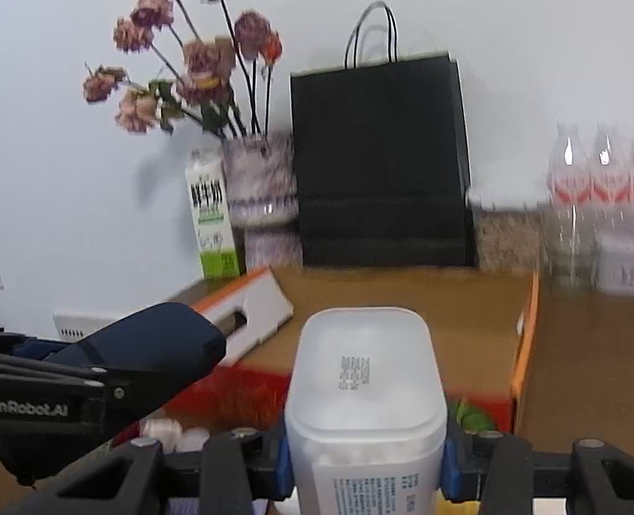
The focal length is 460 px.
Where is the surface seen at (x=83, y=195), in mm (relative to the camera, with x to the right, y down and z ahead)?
(-624, -175, 1113)

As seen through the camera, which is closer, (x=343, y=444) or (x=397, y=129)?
(x=343, y=444)

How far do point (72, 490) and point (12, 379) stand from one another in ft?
0.264

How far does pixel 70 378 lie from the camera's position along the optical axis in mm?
149

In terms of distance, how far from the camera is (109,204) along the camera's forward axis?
107.9 centimetres

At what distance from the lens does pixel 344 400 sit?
0.104 meters

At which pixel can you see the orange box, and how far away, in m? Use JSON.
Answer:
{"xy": [522, 358], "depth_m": 0.289}

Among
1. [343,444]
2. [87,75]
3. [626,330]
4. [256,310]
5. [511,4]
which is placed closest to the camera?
[343,444]

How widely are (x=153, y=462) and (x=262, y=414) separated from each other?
0.952 ft

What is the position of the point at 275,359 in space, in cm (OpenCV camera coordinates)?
(-4.7, 11.2, 50.5)

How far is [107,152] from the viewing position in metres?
1.036

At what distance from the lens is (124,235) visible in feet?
3.563

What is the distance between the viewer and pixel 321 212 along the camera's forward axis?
2.367 ft

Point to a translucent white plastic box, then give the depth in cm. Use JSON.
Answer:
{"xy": [364, 370], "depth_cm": 11.2}

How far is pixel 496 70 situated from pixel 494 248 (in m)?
0.287

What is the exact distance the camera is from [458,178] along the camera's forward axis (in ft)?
2.003

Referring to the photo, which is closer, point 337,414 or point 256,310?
point 337,414

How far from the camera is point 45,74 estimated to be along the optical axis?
106.2 cm

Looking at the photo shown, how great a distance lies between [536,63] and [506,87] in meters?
0.064
